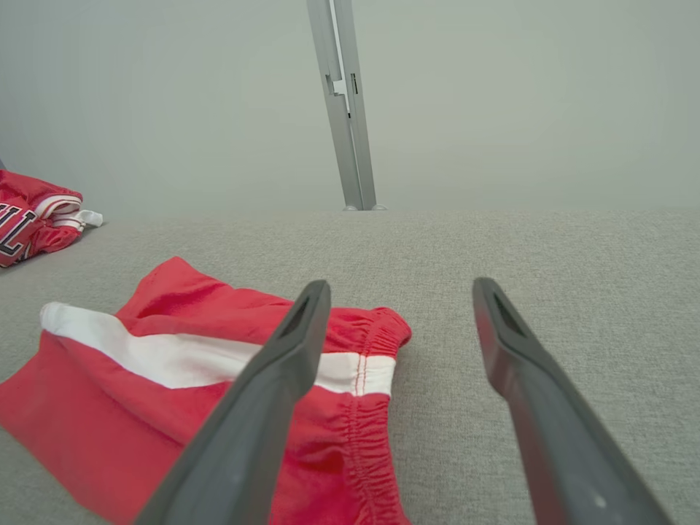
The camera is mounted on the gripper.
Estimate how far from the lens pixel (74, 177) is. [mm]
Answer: 1009mm
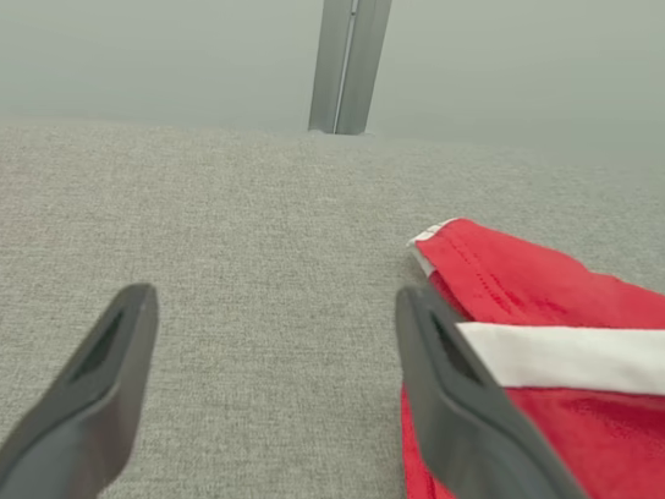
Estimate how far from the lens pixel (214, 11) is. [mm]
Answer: 658mm
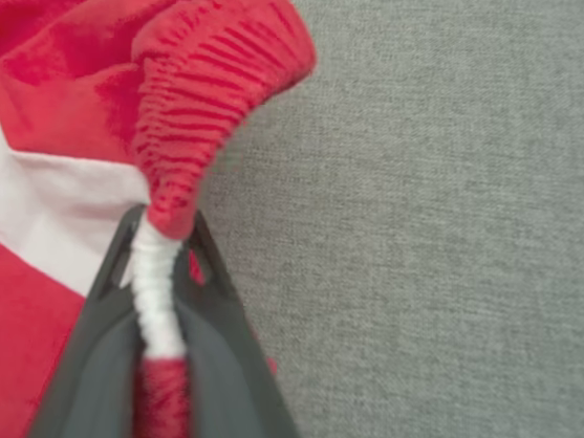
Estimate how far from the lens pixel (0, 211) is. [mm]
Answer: 122mm
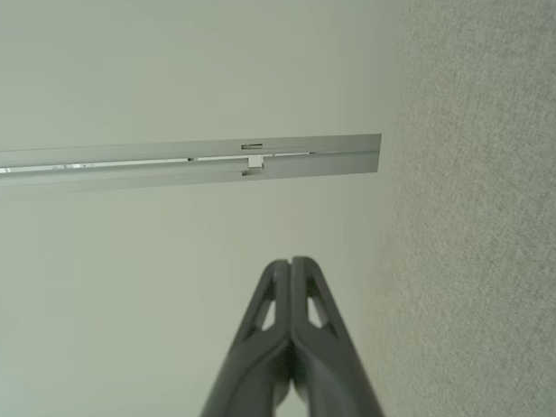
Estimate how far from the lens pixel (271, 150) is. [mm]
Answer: 761mm
